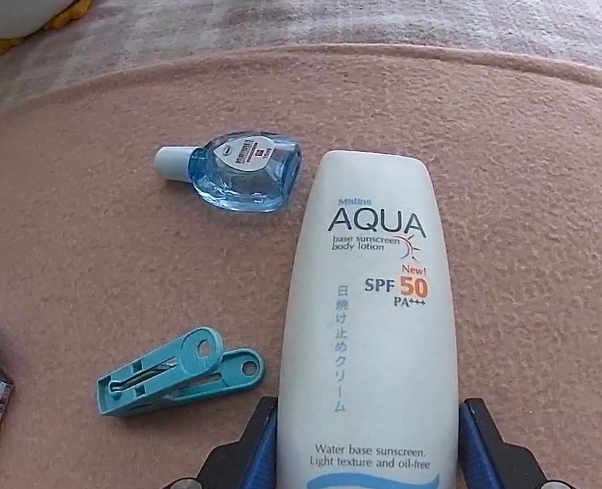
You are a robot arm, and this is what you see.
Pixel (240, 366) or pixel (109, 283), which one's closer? Pixel (240, 366).
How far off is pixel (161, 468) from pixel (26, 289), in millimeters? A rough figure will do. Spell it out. Ninety-seven millimetres.
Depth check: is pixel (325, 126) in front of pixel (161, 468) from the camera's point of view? No.
